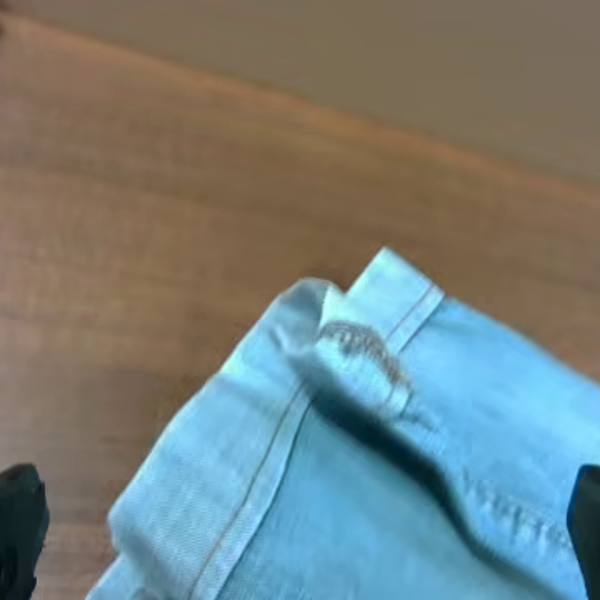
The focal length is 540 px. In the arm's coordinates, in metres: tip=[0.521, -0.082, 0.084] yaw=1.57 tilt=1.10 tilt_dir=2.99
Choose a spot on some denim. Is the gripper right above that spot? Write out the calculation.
Denim: pixel (357, 472)
Spot straight below the gripper: (219, 574)
Gap right in the image ≈ 0.048 m
Gap up in the image ≈ 0.037 m
Image right, in the arm's axes = (cos(yaw), sin(yaw)) = (cos(1.57), sin(1.57)) = (0.001, 1.000)
Image up, in the arm's axes = (-sin(yaw), cos(yaw)) = (-1.000, 0.001)
Move = gap right × image right + gap up × image up = 0.048 × (0.001, 1.000) + 0.037 × (-1.000, 0.001) = (-0.037, 0.048) m
Target = tip + move = (0.521, -0.082) + (-0.037, 0.048) = (0.484, -0.034) m
Length of the move = √((-0.037)² + 0.048²) = 0.061 m
Lined up (within 0.02 m)? 0.061 ≥ 0.02, so no
